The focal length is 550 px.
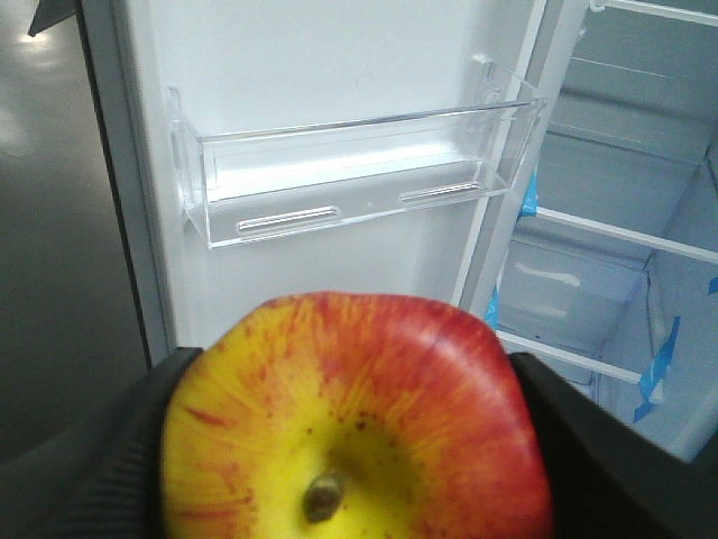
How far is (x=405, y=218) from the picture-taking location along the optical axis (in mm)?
560

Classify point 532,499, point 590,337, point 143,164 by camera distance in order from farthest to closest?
point 590,337, point 143,164, point 532,499

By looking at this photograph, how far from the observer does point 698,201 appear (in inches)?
38.35

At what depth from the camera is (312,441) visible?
89 mm

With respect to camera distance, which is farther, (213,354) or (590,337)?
(590,337)

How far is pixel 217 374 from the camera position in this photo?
0.298 feet

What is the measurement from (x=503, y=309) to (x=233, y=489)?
1327mm

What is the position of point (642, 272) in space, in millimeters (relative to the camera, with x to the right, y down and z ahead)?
(593, 39, 1152)

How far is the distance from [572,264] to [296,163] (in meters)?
0.93

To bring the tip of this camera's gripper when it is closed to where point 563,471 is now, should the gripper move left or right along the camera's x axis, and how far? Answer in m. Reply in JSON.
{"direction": "right", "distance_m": 0.034}

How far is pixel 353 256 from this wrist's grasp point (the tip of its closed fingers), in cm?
44.2

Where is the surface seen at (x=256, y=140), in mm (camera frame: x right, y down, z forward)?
(-76, -86, 424)

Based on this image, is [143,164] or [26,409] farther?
[26,409]

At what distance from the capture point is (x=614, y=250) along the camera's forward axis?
1163 millimetres

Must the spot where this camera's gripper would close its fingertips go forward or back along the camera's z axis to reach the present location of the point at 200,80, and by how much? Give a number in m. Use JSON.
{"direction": "forward", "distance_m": 0.261}

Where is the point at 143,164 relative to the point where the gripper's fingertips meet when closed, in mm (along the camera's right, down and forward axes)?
(-147, -92, 265)

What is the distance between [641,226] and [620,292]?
6.65 inches

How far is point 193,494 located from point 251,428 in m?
0.02

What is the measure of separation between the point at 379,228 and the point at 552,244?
0.77 m

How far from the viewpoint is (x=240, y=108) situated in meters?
0.41

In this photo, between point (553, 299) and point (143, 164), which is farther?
point (553, 299)

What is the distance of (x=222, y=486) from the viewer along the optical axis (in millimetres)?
68

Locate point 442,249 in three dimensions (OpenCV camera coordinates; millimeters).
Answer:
(93, -4, 594)

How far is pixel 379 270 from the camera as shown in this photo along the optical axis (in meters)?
0.59

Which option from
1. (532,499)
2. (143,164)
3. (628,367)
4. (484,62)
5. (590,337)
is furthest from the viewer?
(590,337)

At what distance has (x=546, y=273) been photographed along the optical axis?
4.093 ft
